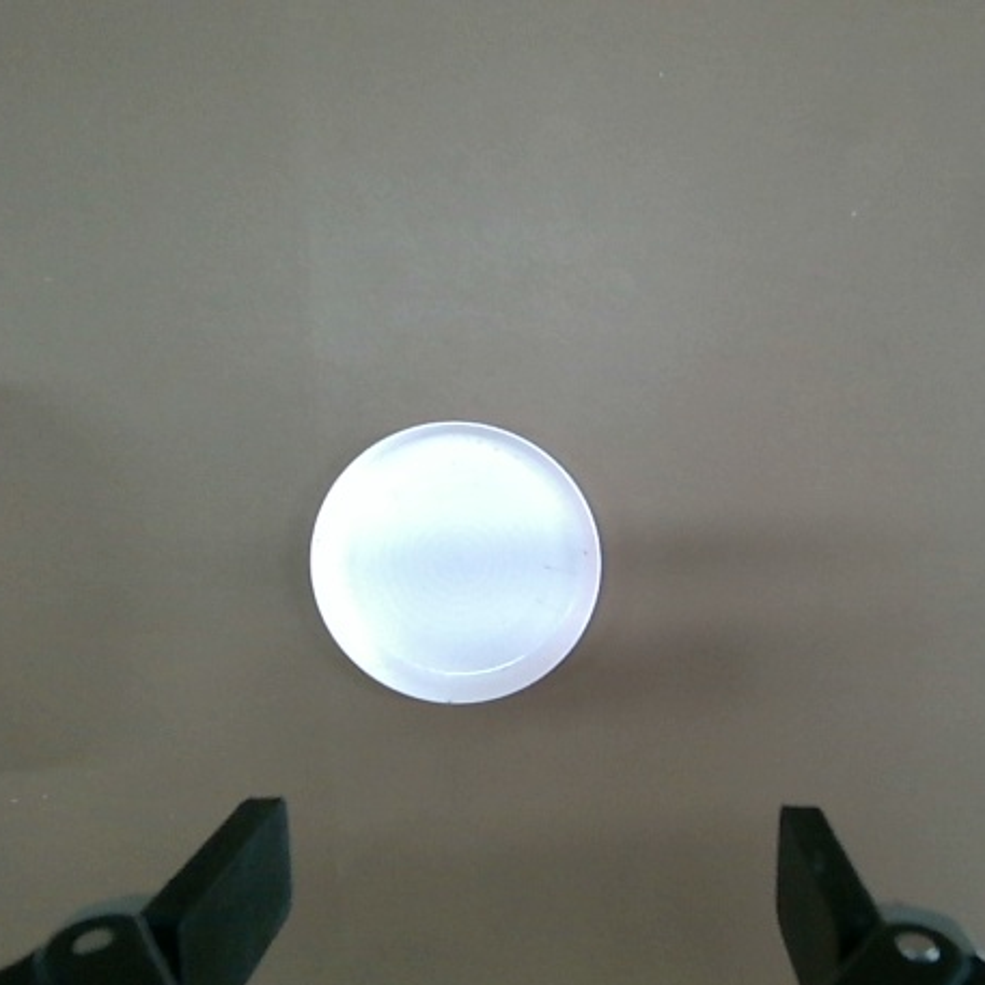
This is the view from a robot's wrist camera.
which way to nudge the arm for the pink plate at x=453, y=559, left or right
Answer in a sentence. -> I'd say left.
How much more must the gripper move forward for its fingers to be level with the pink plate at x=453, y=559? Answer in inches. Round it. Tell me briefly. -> Around 15 inches to go.
